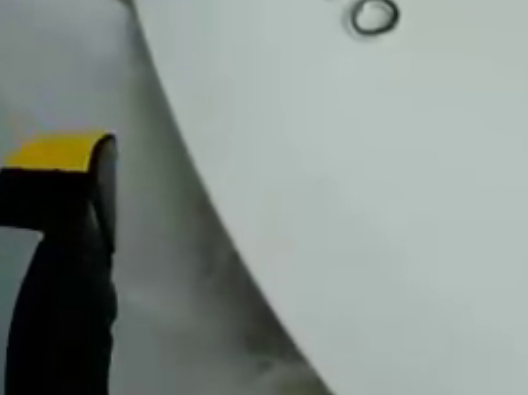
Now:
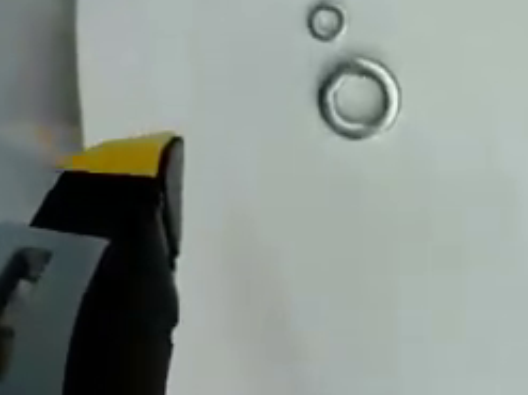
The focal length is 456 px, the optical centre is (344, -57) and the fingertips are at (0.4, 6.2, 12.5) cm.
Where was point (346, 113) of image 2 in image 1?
[371, 26]
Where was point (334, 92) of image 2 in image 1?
[361, 16]
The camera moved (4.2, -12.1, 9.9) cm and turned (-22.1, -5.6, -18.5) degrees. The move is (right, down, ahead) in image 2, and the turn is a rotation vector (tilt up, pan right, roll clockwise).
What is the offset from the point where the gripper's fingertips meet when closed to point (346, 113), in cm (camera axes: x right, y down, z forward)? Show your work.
In image 1: (371, 26)
Lens distortion: small
Without the rotation = (371, 26) rotated by (22.1, 5.6, 18.5) degrees = (416, -137)
Shift in y = -137 - 113 = -250 px
Pixels from centre = -137 - (-57) = -80 px
Depth = (focal length * move down - pixels from centre * move ahead) / shift = (456 * (-12.1) - (-80) * 9.9) / (-250) = (-5517.6 - (-792)) / (-250) = -4725.6 / (-250) = 18.9 cm
Right of the camera: about 0.1 cm
Down from the camera: about 7.4 cm
From the fingertips = (right, down, depth) - fingertips = (0.1, 7.4, 18.9) - (0.4, 6.2, 12.5) = (-0.3, 1.2, 6.4) cm
Would closing now pinch that exact spot? no
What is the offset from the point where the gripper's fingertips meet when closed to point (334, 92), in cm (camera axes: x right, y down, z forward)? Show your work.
In image 1: (361, 16)
Lens distortion: small
Without the rotation = (361, 16) rotated by (22.1, 5.6, 18.5) degrees = (410, -150)
Shift in y = -150 - 92 = -242 px
Pixels from centre = -150 - (-57) = -93 px
Depth = (focal length * move down - pixels from centre * move ahead) / shift = (456 * (-12.1) - (-93) * 9.9) / (-242) = (-5517.6 - (-920.7)) / (-242) = -4596.9 / (-242) = 19.0 cm
Right of the camera: about -0.4 cm
Down from the camera: about 6.5 cm
From the fingertips = (right, down, depth) - fingertips = (-0.4, 6.5, 19.0) - (0.4, 6.2, 12.5) = (-0.8, 0.3, 6.5) cm
Would closing now pinch that exact spot? no
